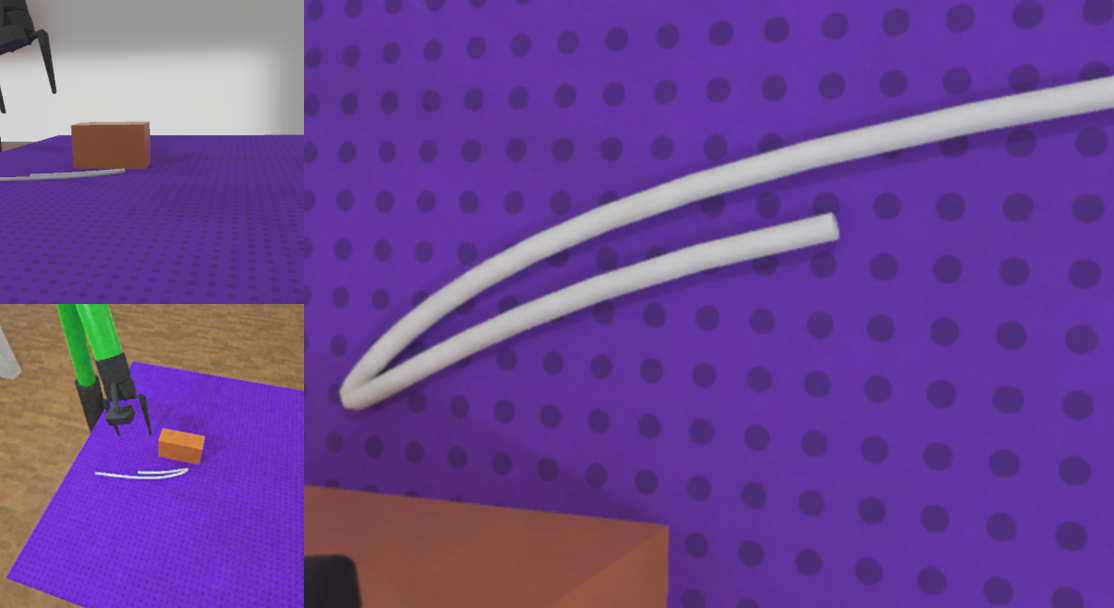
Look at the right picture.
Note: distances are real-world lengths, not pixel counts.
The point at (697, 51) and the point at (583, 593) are 12.6 centimetres apart.
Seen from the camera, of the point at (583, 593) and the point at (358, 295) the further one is the point at (358, 295).
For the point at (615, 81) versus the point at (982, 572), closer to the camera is the point at (982, 572).
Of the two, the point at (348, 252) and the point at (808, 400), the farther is the point at (348, 252).
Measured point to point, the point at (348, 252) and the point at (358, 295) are 1.2 centimetres apart.
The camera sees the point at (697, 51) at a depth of 20.1 centimetres.
